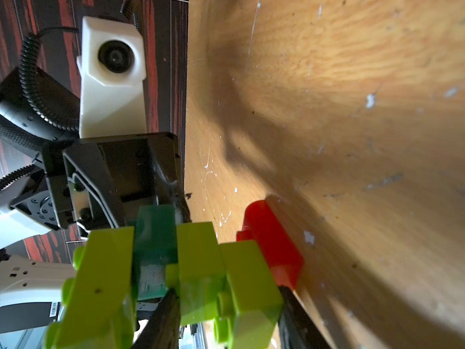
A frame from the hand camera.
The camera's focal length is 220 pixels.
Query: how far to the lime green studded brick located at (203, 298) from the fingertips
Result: About 1.4 centimetres straight-line.
